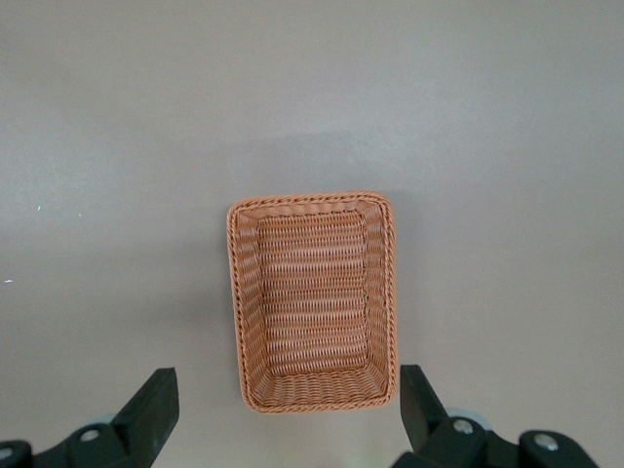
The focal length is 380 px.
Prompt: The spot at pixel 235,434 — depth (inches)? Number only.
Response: 26

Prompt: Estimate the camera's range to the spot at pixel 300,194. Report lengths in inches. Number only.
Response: 24

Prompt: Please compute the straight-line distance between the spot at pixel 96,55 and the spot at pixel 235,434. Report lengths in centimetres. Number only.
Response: 67

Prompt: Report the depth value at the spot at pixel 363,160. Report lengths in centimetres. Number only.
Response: 60

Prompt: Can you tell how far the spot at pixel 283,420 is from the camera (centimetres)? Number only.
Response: 66

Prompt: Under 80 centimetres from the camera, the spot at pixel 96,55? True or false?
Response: True

